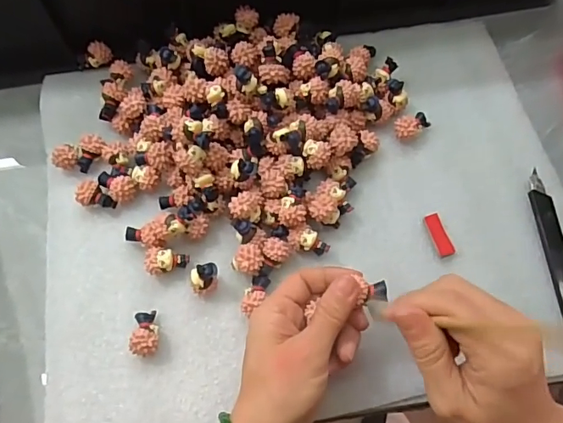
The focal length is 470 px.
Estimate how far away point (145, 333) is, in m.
0.32
